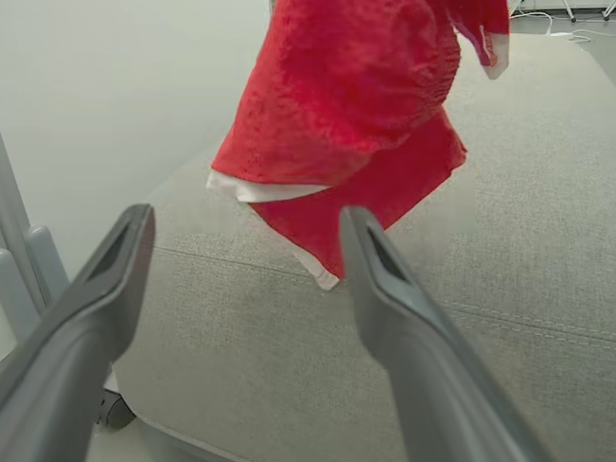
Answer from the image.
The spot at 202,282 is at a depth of 389mm.
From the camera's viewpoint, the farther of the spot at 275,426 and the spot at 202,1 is the spot at 202,1.
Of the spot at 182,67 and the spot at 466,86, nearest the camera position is the spot at 466,86.
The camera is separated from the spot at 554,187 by 407mm.
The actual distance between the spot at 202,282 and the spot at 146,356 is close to 109mm.
